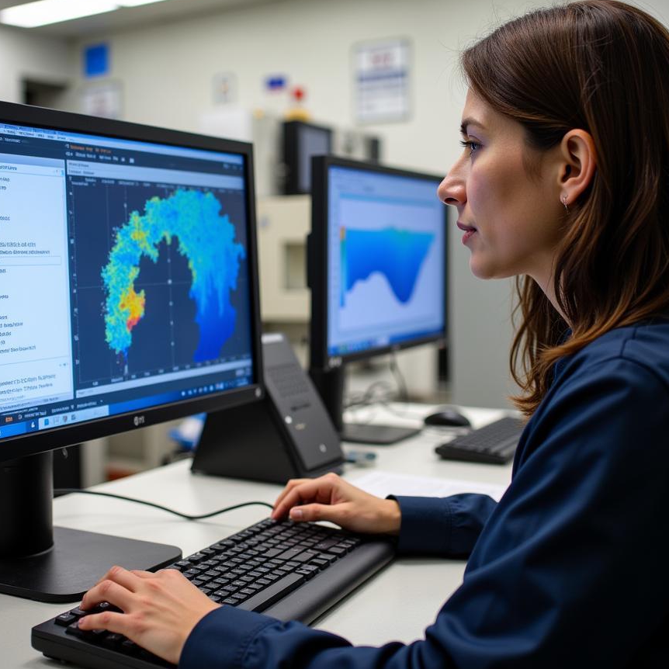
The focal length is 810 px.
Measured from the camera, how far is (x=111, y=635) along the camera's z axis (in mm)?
649

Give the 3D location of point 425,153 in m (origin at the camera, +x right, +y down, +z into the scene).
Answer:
(0.52, -1.04, 4.62)

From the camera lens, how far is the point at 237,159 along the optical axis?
111 cm

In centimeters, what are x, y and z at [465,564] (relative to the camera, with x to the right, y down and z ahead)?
(15, 26, 93)

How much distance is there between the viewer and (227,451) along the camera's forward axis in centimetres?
126

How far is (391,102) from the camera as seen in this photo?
472cm

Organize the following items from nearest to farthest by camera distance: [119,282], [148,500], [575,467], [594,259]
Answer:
[575,467]
[594,259]
[119,282]
[148,500]

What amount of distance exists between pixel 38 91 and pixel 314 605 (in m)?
6.36

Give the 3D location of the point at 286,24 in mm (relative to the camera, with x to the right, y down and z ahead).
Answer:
(-298, -1937, 5026)

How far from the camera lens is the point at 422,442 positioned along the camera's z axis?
1.55 meters

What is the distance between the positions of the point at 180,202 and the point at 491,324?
1.26 metres

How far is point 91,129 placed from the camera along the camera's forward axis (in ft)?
2.77

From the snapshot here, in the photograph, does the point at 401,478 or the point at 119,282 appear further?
the point at 401,478

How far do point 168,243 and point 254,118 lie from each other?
2638 millimetres

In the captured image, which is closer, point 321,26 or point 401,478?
point 401,478

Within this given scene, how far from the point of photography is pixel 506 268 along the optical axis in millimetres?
744

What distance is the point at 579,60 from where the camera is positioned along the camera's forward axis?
25.5 inches

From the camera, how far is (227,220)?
109 cm

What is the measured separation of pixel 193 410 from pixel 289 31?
14.7ft

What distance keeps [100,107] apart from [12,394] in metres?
5.80

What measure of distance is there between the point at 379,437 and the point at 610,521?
105cm

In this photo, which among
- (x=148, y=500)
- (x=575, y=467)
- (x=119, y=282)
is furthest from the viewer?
(x=148, y=500)

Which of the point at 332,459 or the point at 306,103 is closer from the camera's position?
the point at 332,459
